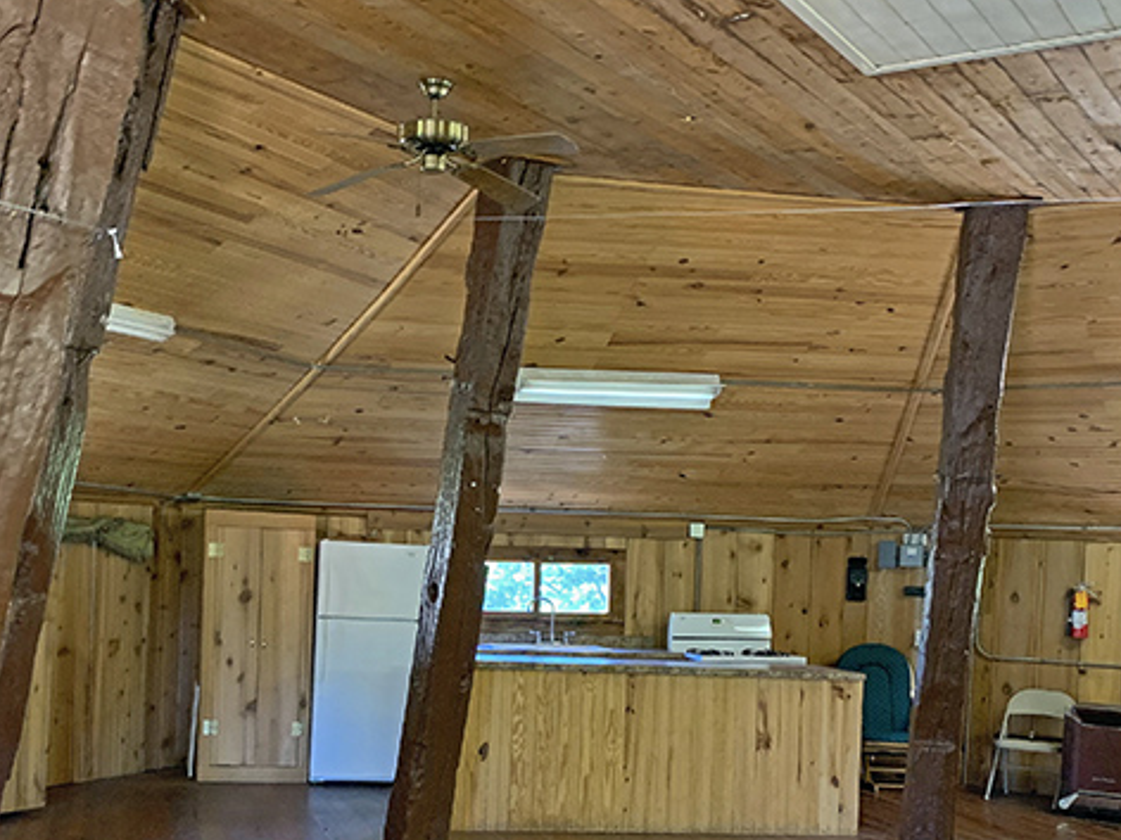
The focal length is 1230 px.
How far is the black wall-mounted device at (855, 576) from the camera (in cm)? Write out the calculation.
Opposite edges: (857, 555), (856, 602)
True size ≈ 33.3 cm
Size in pixels = √((857 − 856)² + (602 − 555)²) = 47 px
Distance = focal length × true size ÷ size in pixels = 1230 × 33.3 ÷ 47 = 871.5 cm
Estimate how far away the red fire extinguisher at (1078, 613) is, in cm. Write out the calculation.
Opposite edges: (1079, 584), (1077, 640)
True size ≈ 37.3 cm
Size in pixels = √((1079 − 1077)² + (640 − 584)²) = 56 px
Distance = focal length × true size ÷ size in pixels = 1230 × 37.3 ÷ 56 = 819.3 cm
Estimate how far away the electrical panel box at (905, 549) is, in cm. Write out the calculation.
Opposite edges: (876, 551), (928, 551)
True size ≈ 36.0 cm
Size in pixels = 928 − 876 = 52 px
Distance = focal length × true size ÷ size in pixels = 1230 × 36.0 ÷ 52 = 851.5 cm
